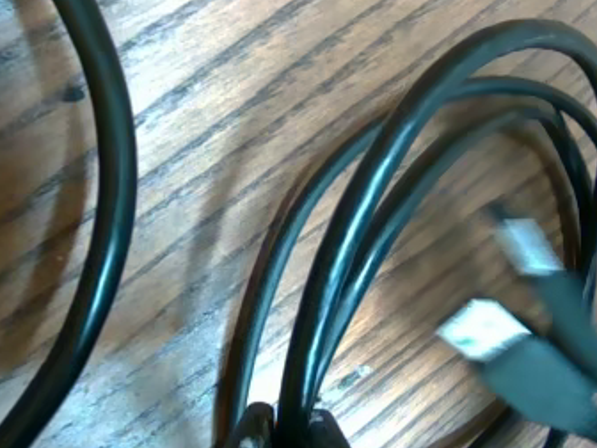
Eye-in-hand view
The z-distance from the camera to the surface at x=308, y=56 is 113mm.
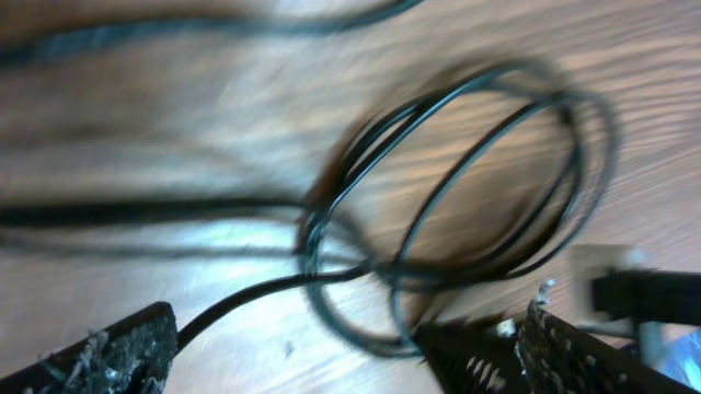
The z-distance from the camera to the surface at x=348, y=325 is 212mm.
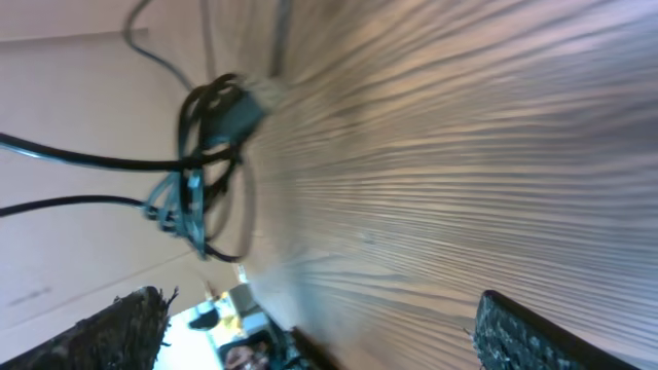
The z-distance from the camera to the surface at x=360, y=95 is 204mm.
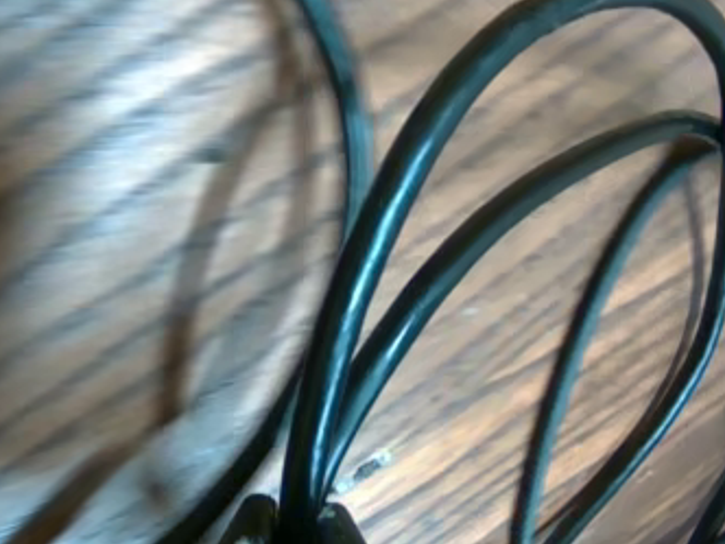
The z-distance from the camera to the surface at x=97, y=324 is 98mm.
